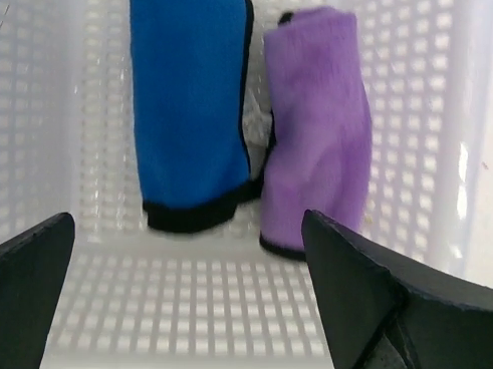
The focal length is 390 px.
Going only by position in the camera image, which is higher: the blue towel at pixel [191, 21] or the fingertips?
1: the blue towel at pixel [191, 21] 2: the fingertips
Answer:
1
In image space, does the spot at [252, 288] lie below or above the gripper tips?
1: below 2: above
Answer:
1
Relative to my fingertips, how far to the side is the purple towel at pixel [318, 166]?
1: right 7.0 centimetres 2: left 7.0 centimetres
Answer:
1
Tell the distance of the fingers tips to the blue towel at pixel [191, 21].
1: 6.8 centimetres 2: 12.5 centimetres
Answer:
2
